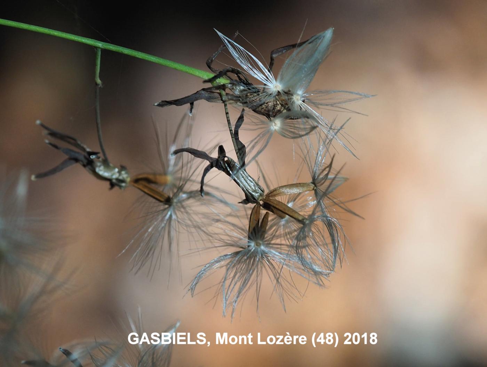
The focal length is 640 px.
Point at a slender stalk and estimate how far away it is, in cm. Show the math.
Pixel: (97, 103)
Edges: (96, 48), (107, 162)
Size in pixels = √((107 - 96)² + (162 - 48)²) = 115 px
Physical size ≈ 1.1 cm
Distance from the camera = focal length × physical size / size in pixels = 640 × 1.1 / 115 = 6.1 cm
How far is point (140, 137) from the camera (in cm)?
9.4
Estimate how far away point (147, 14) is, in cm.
8.7
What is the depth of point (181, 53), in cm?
9.1
